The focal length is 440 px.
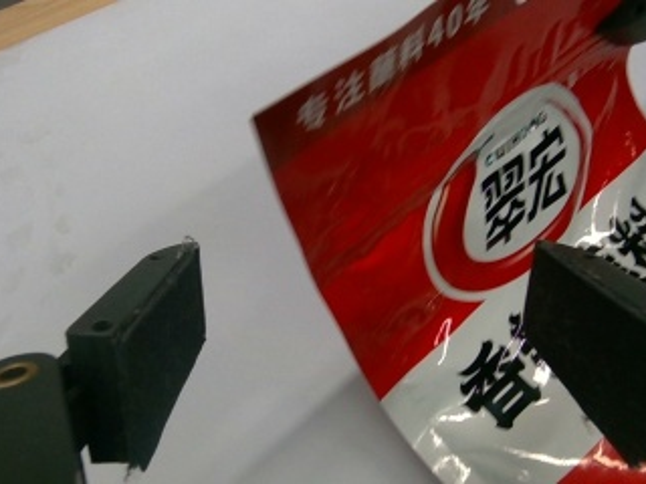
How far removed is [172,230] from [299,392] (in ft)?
0.333

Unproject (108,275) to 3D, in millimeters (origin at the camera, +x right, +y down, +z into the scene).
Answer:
(-102, 16, 206)

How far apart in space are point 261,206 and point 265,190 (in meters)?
0.010

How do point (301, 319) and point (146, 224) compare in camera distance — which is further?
point (146, 224)

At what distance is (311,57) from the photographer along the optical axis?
0.931 ft

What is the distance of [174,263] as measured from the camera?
8.4 cm

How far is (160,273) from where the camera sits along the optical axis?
0.263 ft

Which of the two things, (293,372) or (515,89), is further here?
(293,372)

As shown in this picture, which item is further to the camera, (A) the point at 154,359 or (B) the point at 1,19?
(B) the point at 1,19

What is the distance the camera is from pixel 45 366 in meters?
0.063

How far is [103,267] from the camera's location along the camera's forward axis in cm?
20.8

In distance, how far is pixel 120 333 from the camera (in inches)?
2.50

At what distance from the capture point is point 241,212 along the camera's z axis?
0.223 metres

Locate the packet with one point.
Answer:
(497, 232)

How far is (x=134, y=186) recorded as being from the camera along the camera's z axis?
0.232 metres

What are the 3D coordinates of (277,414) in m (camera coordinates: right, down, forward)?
(-0.018, 0.069, 0.174)

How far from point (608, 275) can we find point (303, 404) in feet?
0.423

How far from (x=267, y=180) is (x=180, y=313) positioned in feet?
0.518
